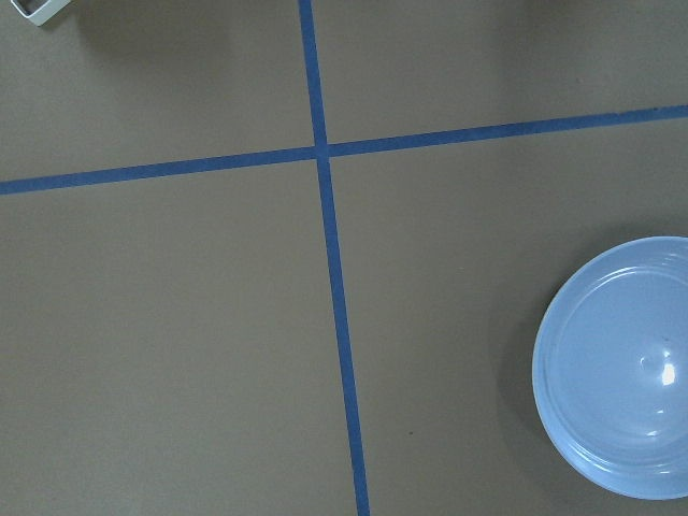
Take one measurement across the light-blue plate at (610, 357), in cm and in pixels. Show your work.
True size ≈ 18.5 cm
Opposite edges: (610, 251), (610, 489)
Size in the image = 489 - 251 = 238 px
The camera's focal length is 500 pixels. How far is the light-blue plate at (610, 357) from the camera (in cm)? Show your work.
Distance from the camera = focal length · true size / size in the image = 500 · 18.5 / 238 = 38.9 cm
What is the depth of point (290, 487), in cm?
40.0
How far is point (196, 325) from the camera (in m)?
0.394
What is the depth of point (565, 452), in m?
0.379
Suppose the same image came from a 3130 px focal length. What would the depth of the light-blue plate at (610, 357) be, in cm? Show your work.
Distance from the camera = focal length · true size / size in the image = 3130 · 18.5 / 238 = 243.3 cm
